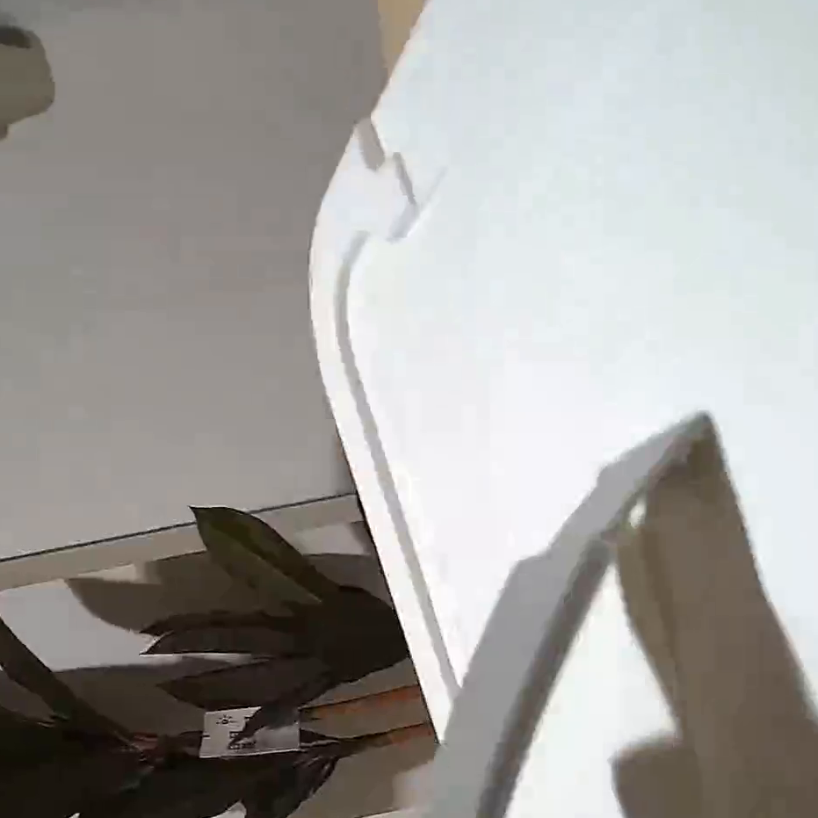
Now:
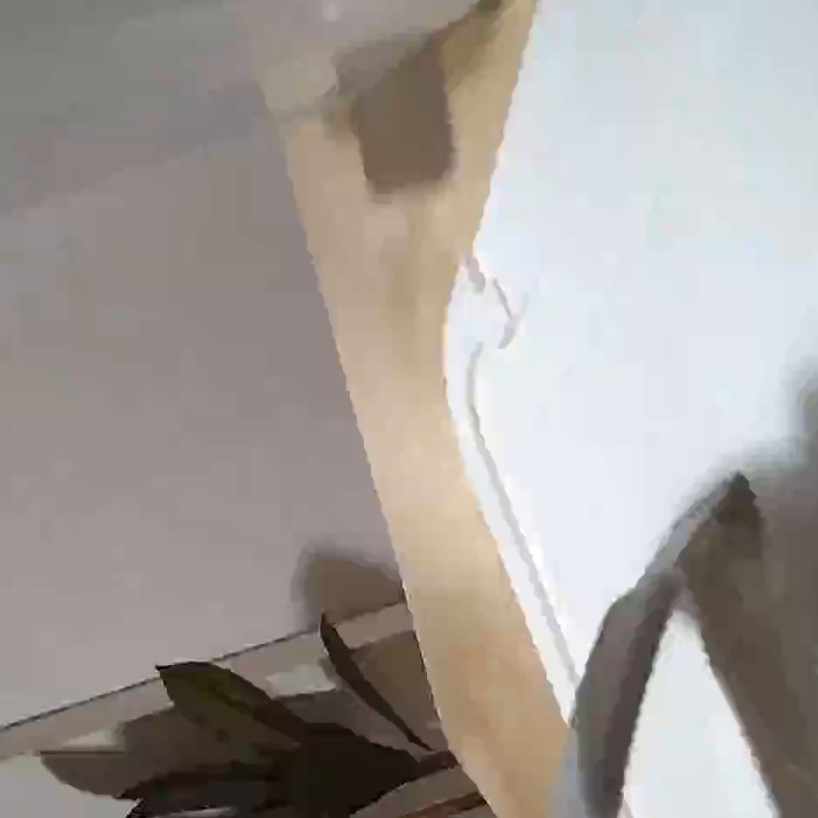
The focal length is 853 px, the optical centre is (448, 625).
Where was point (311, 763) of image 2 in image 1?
[332, 621]
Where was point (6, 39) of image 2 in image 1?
out of view
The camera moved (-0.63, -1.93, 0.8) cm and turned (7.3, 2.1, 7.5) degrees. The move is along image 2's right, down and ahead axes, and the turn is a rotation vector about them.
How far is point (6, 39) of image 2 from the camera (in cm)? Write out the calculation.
Match in image 1: out of view, so can't triangulate
Estimated depth ≈ 12.1 cm
